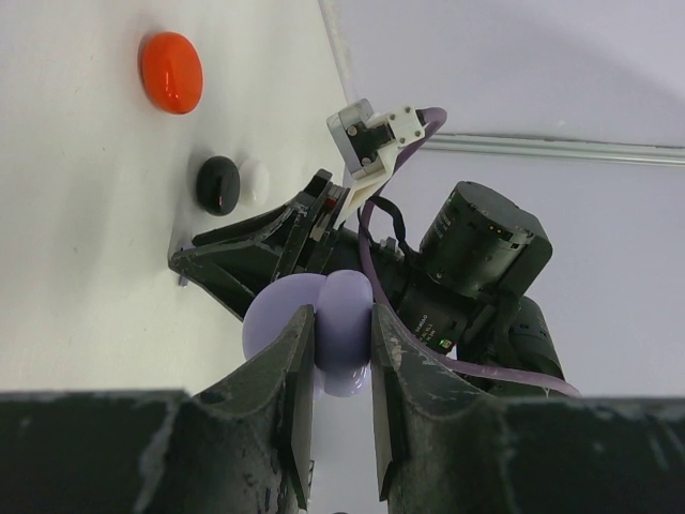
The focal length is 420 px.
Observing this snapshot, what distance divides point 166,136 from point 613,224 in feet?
2.963

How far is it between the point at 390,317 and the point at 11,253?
0.172 meters

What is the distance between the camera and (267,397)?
7.1 centimetres

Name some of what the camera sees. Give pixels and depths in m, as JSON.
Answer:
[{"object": "red disc", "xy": [172, 72], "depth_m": 0.254}]

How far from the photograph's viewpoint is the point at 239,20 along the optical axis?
368 millimetres

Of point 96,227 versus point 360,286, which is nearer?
point 360,286

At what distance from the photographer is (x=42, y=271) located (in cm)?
19.8

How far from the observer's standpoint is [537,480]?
0.110 feet

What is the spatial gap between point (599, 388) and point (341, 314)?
885mm

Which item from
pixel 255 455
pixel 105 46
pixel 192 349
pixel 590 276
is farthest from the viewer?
pixel 590 276

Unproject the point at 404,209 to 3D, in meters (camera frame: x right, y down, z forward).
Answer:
(0.124, -0.106, 0.948)

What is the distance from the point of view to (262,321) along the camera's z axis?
158 mm

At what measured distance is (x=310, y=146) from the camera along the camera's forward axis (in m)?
0.638

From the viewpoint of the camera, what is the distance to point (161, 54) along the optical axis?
0.248 metres

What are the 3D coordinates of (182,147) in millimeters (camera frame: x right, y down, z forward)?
(-122, -79, 303)

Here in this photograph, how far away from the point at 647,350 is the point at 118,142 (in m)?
0.969

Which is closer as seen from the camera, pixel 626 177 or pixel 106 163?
pixel 106 163

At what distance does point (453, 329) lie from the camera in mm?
277
